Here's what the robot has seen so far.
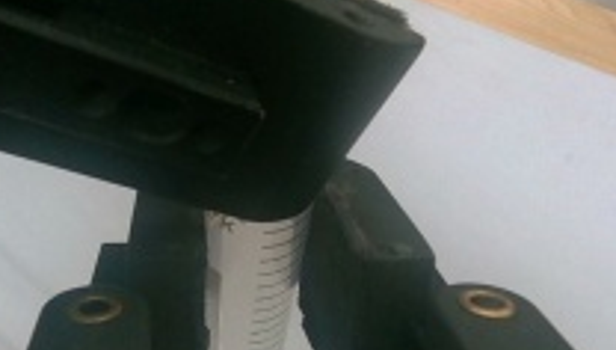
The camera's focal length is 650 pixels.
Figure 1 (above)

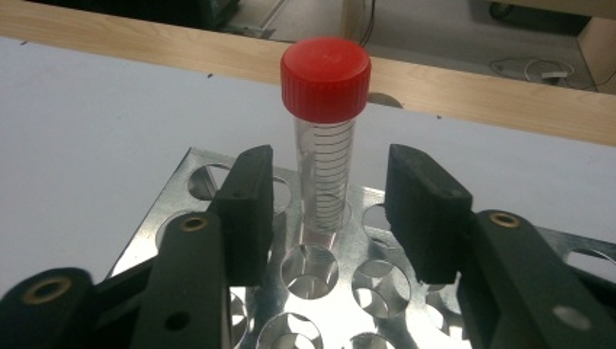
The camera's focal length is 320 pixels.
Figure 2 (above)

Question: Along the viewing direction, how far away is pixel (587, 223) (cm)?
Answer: 20.1 centimeters.

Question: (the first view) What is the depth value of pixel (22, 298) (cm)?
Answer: 21.5 centimeters.

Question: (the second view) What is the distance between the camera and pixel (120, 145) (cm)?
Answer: 23.2 centimeters.

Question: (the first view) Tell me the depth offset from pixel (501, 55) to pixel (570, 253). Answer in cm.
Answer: -9.1 centimeters.

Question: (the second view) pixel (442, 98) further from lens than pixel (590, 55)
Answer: Nope.

